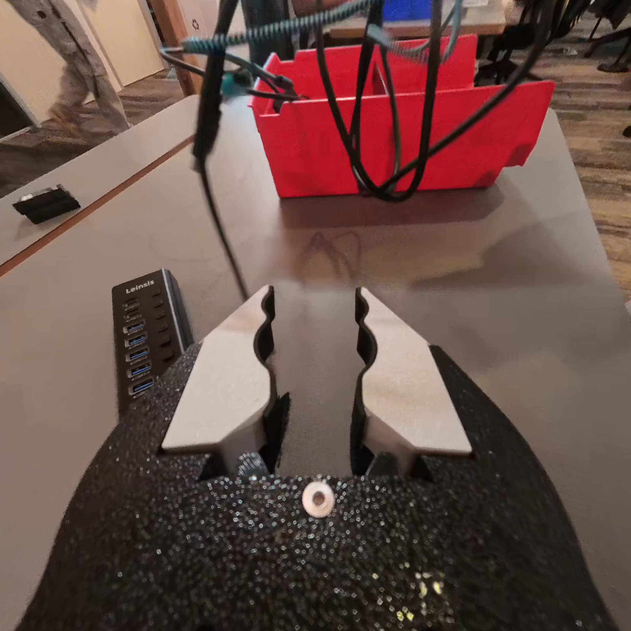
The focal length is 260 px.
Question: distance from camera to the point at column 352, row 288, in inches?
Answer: 9.7

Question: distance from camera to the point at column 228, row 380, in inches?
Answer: 3.1

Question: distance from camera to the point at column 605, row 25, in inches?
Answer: 132.3

